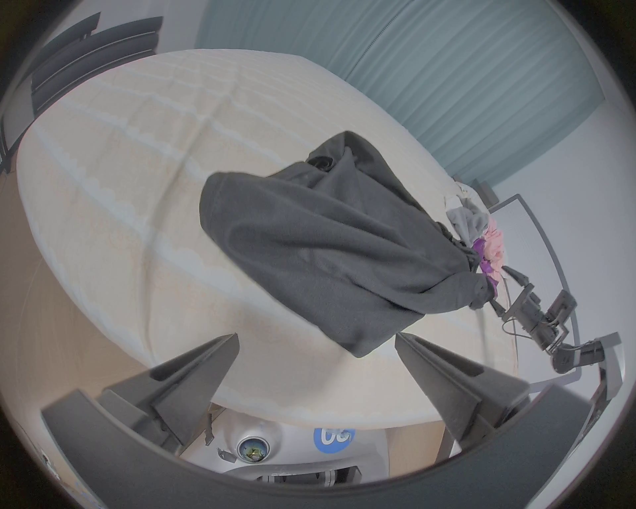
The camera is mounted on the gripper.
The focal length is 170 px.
The spot at pixel (200, 252) is it farther from camera than the spot at pixel (265, 147)? Reply YES or NO.
NO.

Which is closer to the camera if you compare the spot at pixel (270, 116) and the spot at pixel (176, 143)? Tell me briefly.
The spot at pixel (176, 143), I think.

Less than 25cm from the camera: is that where the spot at pixel (395, 388) is? Reply YES or NO.
YES.

How far into the scene is the spot at pixel (213, 211), counting from the camera in centimetres? No need to be exact. Tell me briefly.
Around 12cm.

Find the depth of the spot at pixel (351, 350). Answer in centimetres. No need to be exact. Tell me briefly.
13cm.

Estimate the true distance between the spot at pixel (176, 143) and the spot at pixel (395, 388). Answer in centimetres. No need to be exact. Tell me briefly.
Around 34cm.

